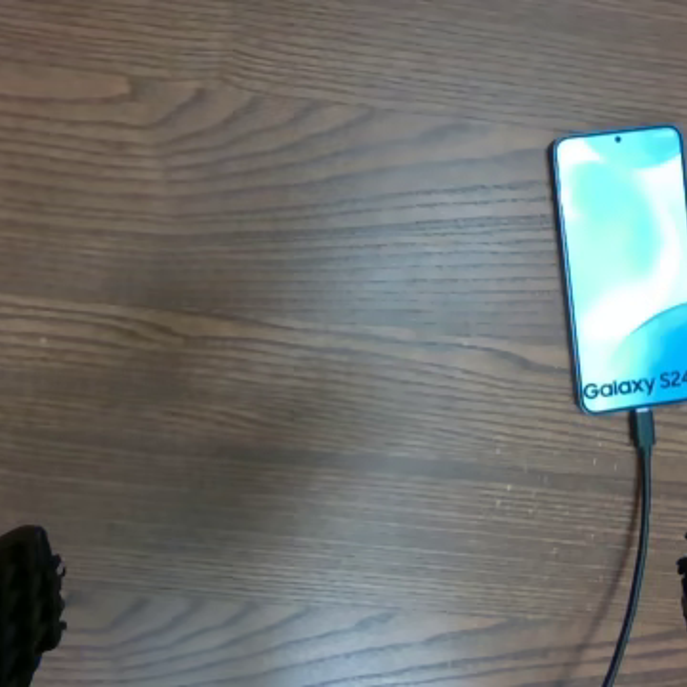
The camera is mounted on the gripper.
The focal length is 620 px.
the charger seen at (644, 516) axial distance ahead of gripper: 8.3 in
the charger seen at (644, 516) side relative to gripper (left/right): right
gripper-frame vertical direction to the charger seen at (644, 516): down
